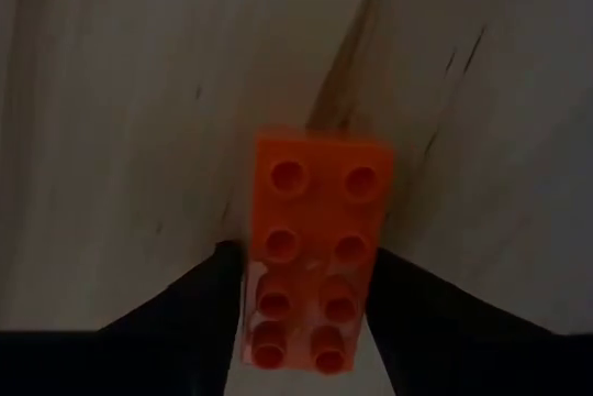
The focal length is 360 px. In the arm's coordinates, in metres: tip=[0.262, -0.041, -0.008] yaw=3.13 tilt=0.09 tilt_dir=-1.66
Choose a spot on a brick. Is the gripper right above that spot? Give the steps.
Brick: at (315, 250)
Where the gripper would land: (305, 263)
Offset right in the picture ≈ 0.001 m
Offset up in the picture ≈ 0.013 m
Picture right, in the arm's axes = (cos(yaw), sin(yaw)) = (cos(3.13), sin(3.13)) = (-1.000, 0.012)
Picture up, in the arm's axes = (-sin(yaw), cos(yaw)) = (-0.012, -1.000)
Move = offset right × picture right + offset up × picture up = 0.001 × (-1.000, 0.012) + 0.013 × (-0.012, -1.000) = (-0.001, -0.013) m
Target = tip + move = (0.262, -0.041) + (-0.001, -0.013) = (0.261, -0.054) m
Length of the move = √((-0.001)² + (-0.013)²) = 0.013 m
Lined up (within 0.02 m)? 0.013 < 0.02, so yes
